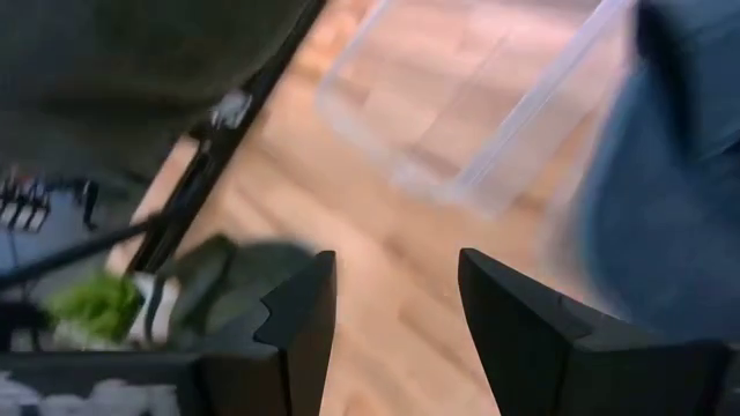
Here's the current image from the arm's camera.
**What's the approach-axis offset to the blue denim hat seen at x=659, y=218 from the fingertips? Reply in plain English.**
Along the tool axis, the blue denim hat seen at x=659, y=218 sits beyond the tool tip by 8.5 centimetres.

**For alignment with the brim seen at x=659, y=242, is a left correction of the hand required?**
Nope

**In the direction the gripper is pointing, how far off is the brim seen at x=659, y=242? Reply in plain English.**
The brim seen at x=659, y=242 lies ahead of the gripper tips, along the gripper axis, by 7.9 centimetres.

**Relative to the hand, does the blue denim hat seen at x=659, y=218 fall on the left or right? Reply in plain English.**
In this image, the blue denim hat seen at x=659, y=218 sits on the gripper's right.

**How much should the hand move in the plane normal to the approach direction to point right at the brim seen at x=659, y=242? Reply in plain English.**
In the gripper frame, pointing the fingers straight at the brim seen at x=659, y=242 calls for a shift of 14.1 centimetres to the right and 2.8 centimetres down.

